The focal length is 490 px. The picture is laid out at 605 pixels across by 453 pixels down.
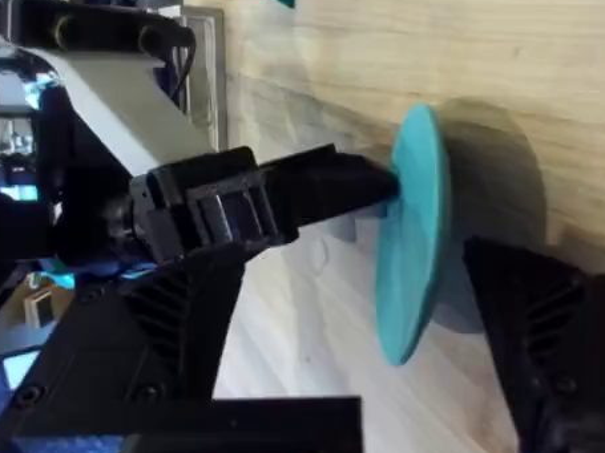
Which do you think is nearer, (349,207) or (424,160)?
(424,160)

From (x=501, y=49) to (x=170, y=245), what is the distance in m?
0.183

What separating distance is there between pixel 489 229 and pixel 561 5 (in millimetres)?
91

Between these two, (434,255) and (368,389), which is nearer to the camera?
(434,255)

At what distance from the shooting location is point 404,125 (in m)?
0.224

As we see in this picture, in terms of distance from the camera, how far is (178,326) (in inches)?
5.71

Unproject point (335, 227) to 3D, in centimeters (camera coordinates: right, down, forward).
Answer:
(2.3, 0.1, 33.3)

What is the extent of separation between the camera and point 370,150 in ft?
0.920

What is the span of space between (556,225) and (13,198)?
29.4 cm

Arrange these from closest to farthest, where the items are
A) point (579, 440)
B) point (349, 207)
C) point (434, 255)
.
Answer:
1. point (579, 440)
2. point (434, 255)
3. point (349, 207)

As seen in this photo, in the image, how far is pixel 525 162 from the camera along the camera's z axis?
0.599 ft

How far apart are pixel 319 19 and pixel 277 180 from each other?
0.458ft

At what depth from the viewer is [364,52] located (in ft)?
0.894

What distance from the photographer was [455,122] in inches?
8.44

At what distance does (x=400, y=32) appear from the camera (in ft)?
0.792

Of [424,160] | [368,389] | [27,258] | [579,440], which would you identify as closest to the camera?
[579,440]

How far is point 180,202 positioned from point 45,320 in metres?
2.540

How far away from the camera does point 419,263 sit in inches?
6.98

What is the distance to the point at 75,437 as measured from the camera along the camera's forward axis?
0.106 m

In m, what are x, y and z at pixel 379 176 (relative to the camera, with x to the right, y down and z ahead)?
(0.039, -0.026, 0.245)

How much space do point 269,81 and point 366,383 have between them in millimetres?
248

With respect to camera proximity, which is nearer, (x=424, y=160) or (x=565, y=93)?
(x=565, y=93)

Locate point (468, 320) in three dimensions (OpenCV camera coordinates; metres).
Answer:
(0.078, 0.045, 0.225)
